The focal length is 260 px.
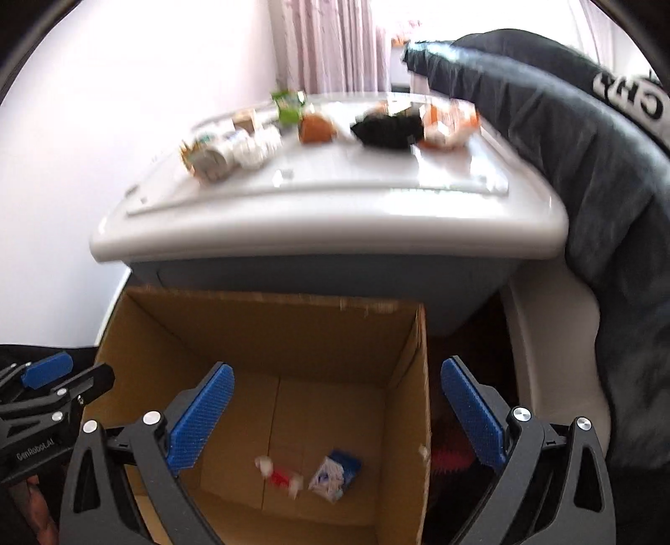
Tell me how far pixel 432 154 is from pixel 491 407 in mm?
294

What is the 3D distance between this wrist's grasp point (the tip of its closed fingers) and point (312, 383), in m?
0.347

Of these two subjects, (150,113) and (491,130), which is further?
(150,113)

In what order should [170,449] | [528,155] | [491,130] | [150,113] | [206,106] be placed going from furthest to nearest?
[206,106]
[150,113]
[491,130]
[528,155]
[170,449]

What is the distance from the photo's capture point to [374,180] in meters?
0.231

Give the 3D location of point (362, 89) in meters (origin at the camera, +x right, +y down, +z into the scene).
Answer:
(0.187, -1.520, 1.501)

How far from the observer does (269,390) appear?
44.3cm

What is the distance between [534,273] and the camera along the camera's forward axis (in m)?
0.327

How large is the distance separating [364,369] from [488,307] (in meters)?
0.318

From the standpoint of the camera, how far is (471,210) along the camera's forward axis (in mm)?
202

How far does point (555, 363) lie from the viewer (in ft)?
0.852

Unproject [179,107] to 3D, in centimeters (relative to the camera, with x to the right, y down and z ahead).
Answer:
(-58.1, -67.6, 63.1)

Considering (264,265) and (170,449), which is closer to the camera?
(170,449)

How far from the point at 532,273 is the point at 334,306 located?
0.344 meters

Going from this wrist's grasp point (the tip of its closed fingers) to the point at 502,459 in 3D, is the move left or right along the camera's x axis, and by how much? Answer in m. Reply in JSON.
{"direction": "right", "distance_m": 0.046}

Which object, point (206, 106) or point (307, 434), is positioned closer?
point (307, 434)

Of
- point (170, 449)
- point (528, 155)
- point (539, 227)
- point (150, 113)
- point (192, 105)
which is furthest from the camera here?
point (192, 105)

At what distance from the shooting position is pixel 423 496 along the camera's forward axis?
0.110 meters

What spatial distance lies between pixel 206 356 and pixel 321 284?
10.40 inches

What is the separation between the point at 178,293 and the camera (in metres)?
0.235

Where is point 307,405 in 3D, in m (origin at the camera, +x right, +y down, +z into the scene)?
(-0.053, 0.202, 0.424)

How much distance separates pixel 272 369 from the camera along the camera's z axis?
0.428 meters

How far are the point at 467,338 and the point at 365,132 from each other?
417mm

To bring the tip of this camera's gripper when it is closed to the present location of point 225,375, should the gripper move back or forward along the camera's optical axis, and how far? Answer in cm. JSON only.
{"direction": "back", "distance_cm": 3.1}

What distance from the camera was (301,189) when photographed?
0.774ft

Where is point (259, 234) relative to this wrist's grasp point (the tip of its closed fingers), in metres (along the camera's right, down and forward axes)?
(-0.066, -0.083, 0.075)

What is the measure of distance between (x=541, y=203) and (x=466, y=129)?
12.5 centimetres
